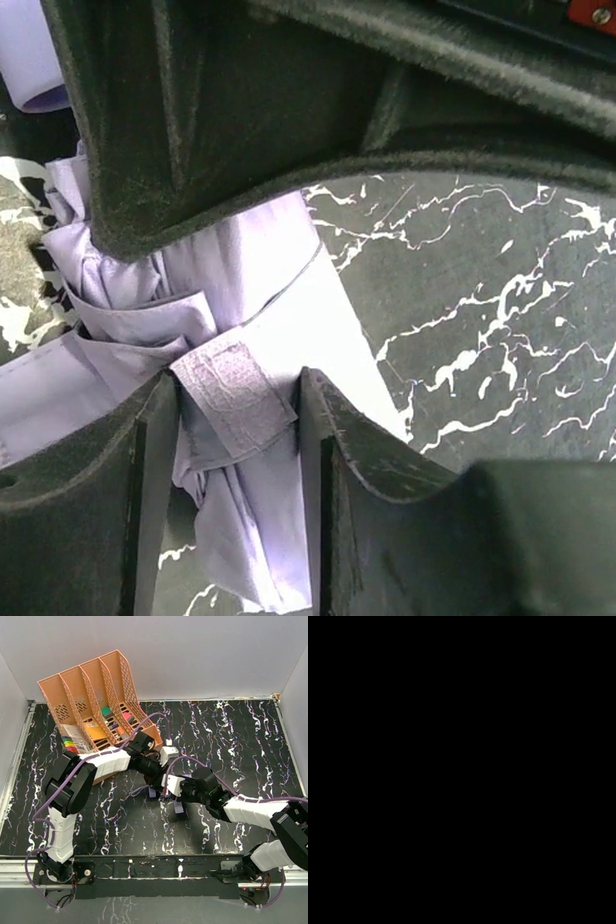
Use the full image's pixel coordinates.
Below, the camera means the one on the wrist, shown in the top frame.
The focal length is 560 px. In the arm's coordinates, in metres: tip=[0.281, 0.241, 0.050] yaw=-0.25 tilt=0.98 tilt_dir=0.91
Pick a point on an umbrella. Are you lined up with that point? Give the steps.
Umbrella: at (259, 284)
Going straight down, the gripper lands at: (236, 379)
Error right in the image ≈ 0.001 m
Error up in the image ≈ 0.025 m
Image right, in the arm's axes = (cos(yaw), sin(yaw)) = (cos(-0.25), sin(-0.25)) = (0.969, -0.247)
Image up, in the arm's axes = (-sin(yaw), cos(yaw)) = (0.247, 0.969)
Move = error right × image right + error up × image up = 0.001 × (0.969, -0.247) + 0.025 × (0.247, 0.969) = (0.007, 0.024) m
Goal = tip + move = (0.281, 0.241) + (0.007, 0.024) = (0.288, 0.265) m
Length of the move = √(0.007² + 0.024²) = 0.025 m
Lined up (within 0.02 m)? 0.025 ≥ 0.02, so no
